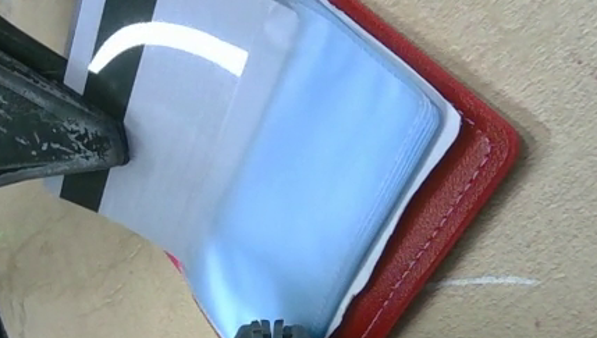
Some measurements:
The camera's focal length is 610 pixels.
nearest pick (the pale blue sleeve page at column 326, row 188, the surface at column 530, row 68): surface at column 530, row 68
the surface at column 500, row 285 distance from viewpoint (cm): 11.6
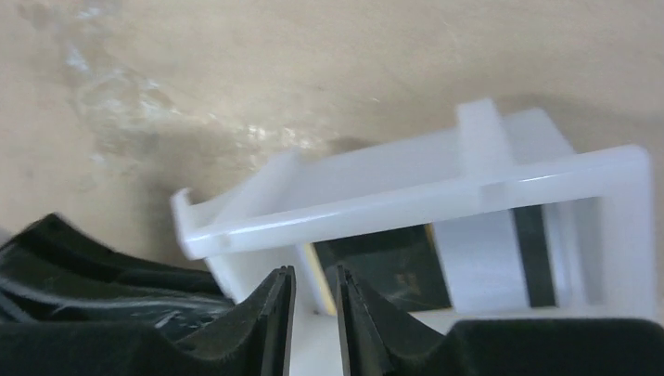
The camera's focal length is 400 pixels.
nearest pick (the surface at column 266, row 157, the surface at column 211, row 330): surface at column 211, row 330
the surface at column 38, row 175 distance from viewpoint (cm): 31.5
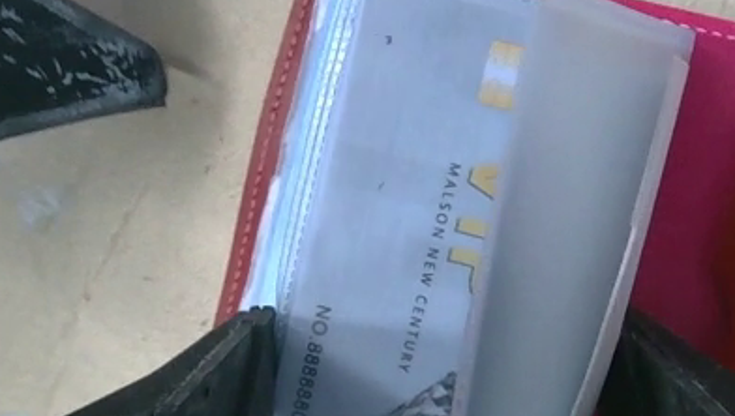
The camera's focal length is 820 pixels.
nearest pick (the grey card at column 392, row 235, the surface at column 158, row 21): grey card at column 392, row 235
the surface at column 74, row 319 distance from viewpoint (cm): 23.9
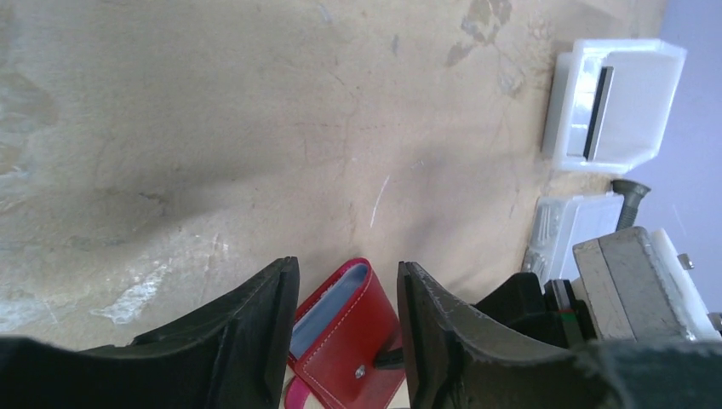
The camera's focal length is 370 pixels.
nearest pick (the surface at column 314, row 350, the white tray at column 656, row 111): surface at column 314, row 350
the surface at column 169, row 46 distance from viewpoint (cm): 14.1
